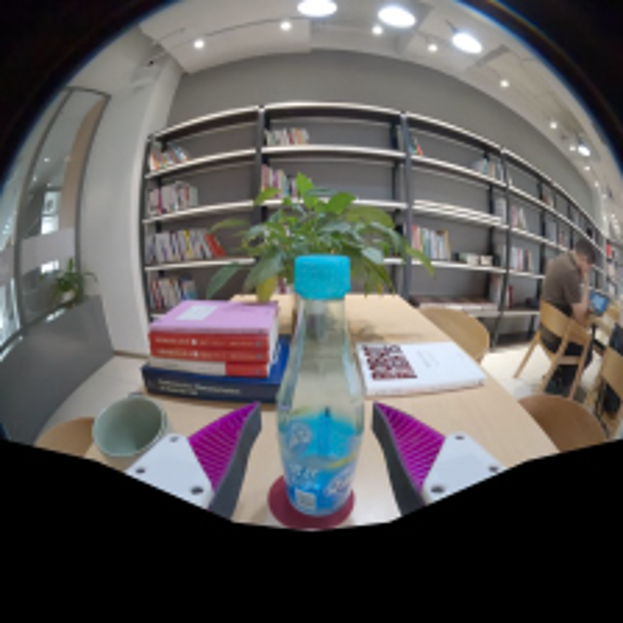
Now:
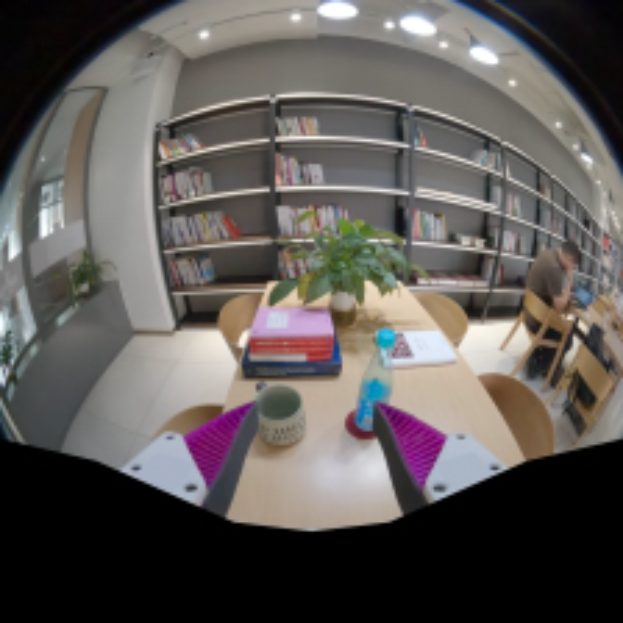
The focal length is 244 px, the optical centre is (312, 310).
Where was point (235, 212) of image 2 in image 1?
[219, 230]
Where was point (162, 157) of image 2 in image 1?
[151, 168]
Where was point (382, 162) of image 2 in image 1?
[378, 177]
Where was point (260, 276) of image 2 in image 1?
hidden
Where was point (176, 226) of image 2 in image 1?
[160, 243]
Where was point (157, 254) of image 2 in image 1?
[138, 270]
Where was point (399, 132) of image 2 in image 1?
[393, 142]
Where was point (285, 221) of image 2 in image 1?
hidden
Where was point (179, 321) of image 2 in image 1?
hidden
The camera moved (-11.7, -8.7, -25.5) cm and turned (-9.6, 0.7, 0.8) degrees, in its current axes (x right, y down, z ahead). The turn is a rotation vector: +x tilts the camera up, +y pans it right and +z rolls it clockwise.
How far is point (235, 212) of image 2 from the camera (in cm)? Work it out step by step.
In image 1: (219, 230)
Lens distortion: too large to triangulate
Estimated depth ≈ 202.1 cm
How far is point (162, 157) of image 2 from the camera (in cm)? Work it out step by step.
In image 1: (151, 168)
Lens distortion: too large to triangulate
Estimated depth ≈ 149.1 cm
